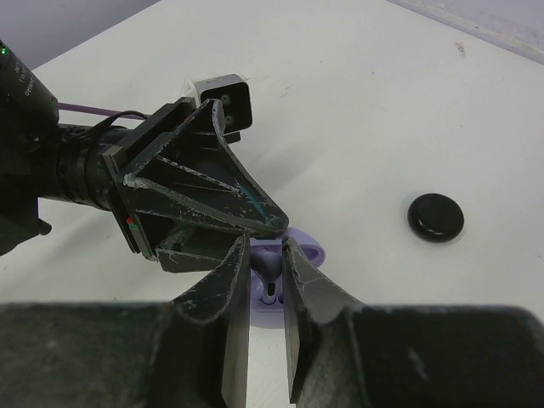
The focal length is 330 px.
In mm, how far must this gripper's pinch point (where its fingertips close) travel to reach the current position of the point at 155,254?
81

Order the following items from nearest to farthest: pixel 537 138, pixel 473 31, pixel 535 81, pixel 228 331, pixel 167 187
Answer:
pixel 228 331 → pixel 167 187 → pixel 537 138 → pixel 535 81 → pixel 473 31

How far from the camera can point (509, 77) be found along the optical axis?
0.406m

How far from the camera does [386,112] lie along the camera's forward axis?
1.298 feet

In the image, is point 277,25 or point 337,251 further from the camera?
point 277,25

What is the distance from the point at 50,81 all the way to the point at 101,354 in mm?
586

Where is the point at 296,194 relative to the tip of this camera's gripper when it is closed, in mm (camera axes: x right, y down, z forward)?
(27, -28, 201)

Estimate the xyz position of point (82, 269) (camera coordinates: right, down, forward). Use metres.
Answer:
(-0.190, 0.065, 0.328)

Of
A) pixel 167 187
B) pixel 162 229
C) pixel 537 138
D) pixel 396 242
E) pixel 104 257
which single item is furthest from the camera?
pixel 537 138

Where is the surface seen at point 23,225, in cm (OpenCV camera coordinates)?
(-17.2, 1.4, 22.7)

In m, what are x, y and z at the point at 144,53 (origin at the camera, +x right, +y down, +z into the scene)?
(-0.193, -0.229, 0.498)

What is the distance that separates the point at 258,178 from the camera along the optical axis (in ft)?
1.193

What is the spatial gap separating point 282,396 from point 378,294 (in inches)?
4.56

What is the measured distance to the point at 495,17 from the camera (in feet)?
1.385

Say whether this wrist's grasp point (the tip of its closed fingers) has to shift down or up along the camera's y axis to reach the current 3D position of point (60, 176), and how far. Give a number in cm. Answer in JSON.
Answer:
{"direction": "up", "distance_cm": 3.5}

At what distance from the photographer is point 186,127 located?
0.647 ft

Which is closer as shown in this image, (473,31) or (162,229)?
(162,229)

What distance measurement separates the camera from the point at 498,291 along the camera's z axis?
0.925 ft

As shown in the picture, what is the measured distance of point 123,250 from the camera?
0.335 meters

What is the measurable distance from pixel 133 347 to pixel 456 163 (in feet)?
1.268

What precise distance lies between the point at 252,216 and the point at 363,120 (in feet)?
0.929

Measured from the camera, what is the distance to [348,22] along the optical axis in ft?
1.612

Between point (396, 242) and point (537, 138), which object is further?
point (537, 138)

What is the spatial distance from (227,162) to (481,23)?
449 millimetres

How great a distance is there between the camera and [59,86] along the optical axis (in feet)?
1.569

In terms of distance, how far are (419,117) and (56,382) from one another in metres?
0.423

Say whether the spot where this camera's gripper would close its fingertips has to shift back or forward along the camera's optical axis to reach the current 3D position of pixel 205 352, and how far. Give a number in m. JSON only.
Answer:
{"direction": "back", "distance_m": 0.100}
